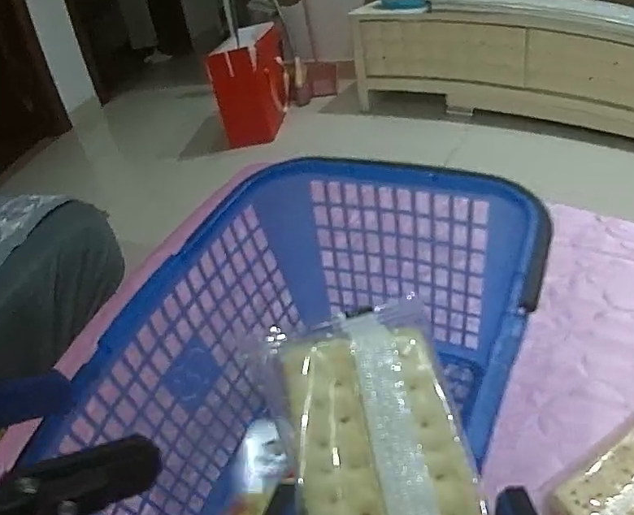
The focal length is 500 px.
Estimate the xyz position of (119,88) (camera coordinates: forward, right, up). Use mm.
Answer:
(2821, -1241, 1093)

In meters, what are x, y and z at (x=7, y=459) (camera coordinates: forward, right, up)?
(0.317, -0.255, -0.139)

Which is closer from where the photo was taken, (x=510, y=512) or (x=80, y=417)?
(x=510, y=512)

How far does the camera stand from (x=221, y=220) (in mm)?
265

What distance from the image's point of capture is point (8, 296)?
0.554 m

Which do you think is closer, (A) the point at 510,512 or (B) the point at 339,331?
(A) the point at 510,512

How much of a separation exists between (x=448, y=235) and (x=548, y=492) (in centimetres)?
15.1

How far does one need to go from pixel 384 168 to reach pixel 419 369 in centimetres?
16.1

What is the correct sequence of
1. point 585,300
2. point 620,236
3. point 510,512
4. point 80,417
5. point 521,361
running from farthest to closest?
point 620,236 > point 585,300 > point 521,361 > point 80,417 > point 510,512

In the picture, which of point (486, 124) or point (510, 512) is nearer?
point (510, 512)

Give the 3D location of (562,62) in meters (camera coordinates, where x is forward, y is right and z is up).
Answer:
(1.210, 0.650, 0.587)

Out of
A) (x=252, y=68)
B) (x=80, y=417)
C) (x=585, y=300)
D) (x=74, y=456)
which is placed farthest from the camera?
(x=252, y=68)

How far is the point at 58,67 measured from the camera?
225.3 cm

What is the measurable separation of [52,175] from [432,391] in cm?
224.7

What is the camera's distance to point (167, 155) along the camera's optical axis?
1.731 m

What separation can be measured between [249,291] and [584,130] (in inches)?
55.37

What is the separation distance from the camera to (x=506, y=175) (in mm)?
1197

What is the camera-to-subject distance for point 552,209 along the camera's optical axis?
0.406 meters

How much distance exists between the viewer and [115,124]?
7.297ft

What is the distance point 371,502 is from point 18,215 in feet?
2.555

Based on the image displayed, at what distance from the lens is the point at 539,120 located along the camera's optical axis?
1.413 meters

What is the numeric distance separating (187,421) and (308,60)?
191.5cm

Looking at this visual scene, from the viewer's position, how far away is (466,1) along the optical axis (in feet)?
4.129
